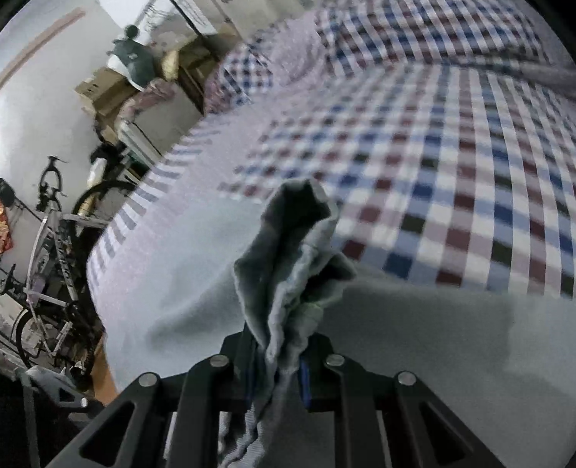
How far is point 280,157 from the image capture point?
39.8 centimetres

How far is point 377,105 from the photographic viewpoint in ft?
1.225

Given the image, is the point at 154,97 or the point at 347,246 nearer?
the point at 347,246

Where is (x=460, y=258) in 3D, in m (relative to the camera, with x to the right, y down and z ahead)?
(0.152, 0.017, 0.168)

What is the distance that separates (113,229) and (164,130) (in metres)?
0.731

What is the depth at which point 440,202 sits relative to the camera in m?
0.208

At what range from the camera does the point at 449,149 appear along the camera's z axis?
240 millimetres

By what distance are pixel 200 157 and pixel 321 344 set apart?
2.087ft

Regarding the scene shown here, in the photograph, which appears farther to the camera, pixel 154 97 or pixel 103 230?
pixel 103 230

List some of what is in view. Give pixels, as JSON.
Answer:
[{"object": "bicycle", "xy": [54, 257]}, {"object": "garment", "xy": [415, 341]}]

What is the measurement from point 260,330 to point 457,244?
0.631 feet

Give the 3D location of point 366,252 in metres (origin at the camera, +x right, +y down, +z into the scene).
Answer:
(0.073, 0.016, 0.214)

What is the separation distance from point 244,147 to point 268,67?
41.3 centimetres

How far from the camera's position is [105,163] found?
47.81 inches

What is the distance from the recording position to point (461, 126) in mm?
251

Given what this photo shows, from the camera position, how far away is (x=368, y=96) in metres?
0.408

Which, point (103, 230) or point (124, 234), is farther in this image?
point (103, 230)

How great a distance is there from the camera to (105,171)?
1.248m
